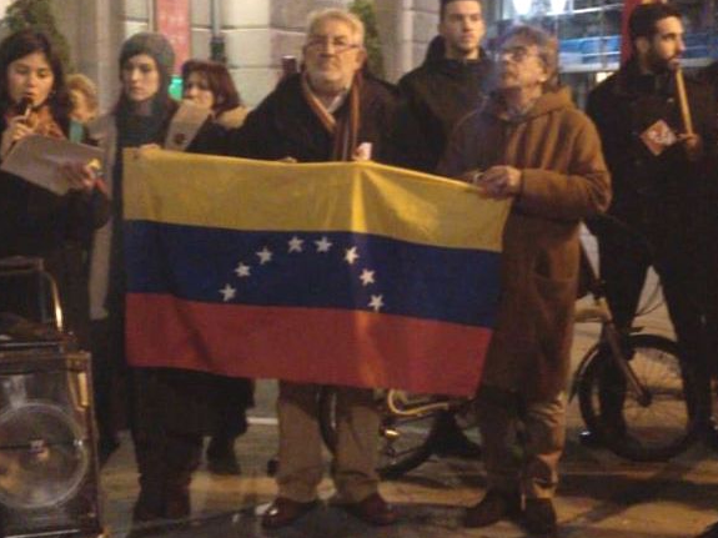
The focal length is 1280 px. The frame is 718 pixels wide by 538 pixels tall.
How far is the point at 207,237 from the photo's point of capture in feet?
16.0

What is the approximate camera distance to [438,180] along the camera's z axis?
4682 millimetres

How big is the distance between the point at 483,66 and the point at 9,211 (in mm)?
2222

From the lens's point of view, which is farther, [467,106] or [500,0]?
[500,0]

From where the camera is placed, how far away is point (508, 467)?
16.7ft

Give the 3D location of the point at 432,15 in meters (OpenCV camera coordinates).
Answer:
(1.30, -4.51, 22.72)

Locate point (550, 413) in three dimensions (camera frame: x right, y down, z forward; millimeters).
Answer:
(728, 552, 4944)

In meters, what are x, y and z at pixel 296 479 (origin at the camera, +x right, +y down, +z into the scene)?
(-0.25, 0.83, 5.07)

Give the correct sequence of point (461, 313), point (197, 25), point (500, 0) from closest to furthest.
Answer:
1. point (461, 313)
2. point (197, 25)
3. point (500, 0)

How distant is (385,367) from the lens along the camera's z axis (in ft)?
15.7

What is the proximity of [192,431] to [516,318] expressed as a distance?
1.36m

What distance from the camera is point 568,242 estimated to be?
487 centimetres

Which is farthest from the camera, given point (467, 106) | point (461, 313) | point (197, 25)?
point (197, 25)

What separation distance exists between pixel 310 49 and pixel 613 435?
244 centimetres

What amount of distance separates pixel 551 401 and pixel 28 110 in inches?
89.5

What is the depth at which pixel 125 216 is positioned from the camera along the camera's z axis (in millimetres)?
4976

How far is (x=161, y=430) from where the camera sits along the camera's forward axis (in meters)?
5.10

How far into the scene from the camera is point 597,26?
52.1m

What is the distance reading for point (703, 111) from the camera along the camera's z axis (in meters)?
5.98

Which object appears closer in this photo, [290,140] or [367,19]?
[290,140]

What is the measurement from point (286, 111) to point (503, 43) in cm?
89

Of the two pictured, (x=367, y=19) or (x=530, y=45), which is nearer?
(x=530, y=45)

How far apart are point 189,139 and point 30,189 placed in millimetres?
861
